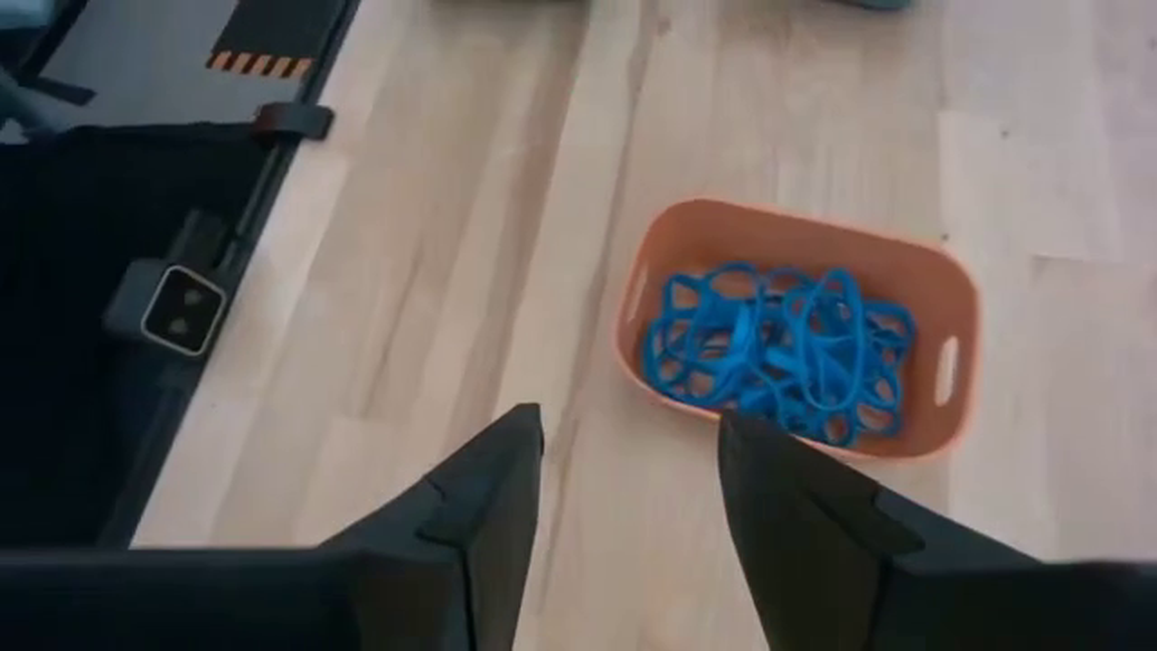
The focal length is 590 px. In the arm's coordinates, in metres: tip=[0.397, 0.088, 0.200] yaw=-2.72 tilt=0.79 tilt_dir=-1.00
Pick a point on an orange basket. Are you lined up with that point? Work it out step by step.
Orange basket: pixel (709, 234)
Going straight down, the gripper lands at: (660, 529)
Error right in the picture ≈ 0.034 m
Error up in the picture ≈ 0.144 m
Picture right, in the arm's axes = (cos(yaw), sin(yaw)) = (cos(-2.72), sin(-2.72)) = (-0.912, -0.409)
Picture up, in the arm's axes = (-sin(yaw), cos(yaw)) = (0.409, -0.912)
Move = error right × picture right + error up × picture up = 0.034 × (-0.912, -0.409) + 0.144 × (0.409, -0.912) = (0.028, -0.145) m
Goal = tip + move = (0.397, 0.088) + (0.028, -0.145) = (0.425, -0.057) m
Distance to move = √(0.028² + (-0.145)²) = 0.148 m
Lined up (within 0.02 m)? 0.148 ≥ 0.02, so no
